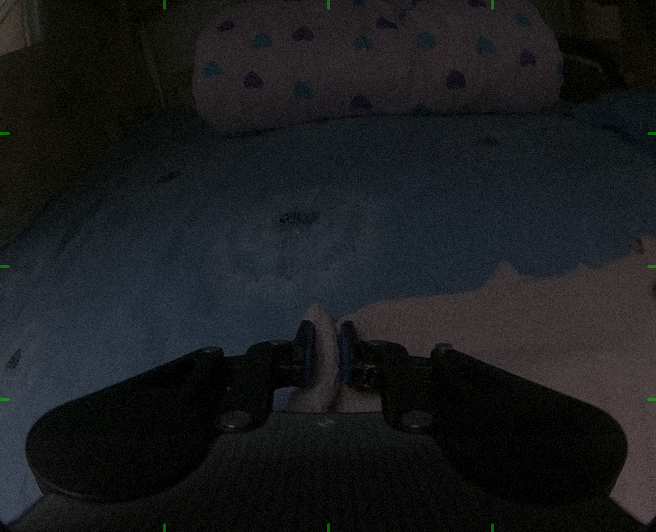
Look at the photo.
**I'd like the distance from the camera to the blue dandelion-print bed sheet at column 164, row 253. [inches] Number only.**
12.4

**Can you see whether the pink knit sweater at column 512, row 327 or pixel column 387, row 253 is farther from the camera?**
pixel column 387, row 253

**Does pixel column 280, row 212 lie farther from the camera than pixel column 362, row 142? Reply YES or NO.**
NO

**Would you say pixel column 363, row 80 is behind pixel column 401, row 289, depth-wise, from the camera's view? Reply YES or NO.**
YES

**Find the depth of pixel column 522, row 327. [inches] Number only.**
5.9

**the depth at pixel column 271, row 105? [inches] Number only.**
24.1

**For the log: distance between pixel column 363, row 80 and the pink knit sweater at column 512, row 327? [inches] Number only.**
22.1

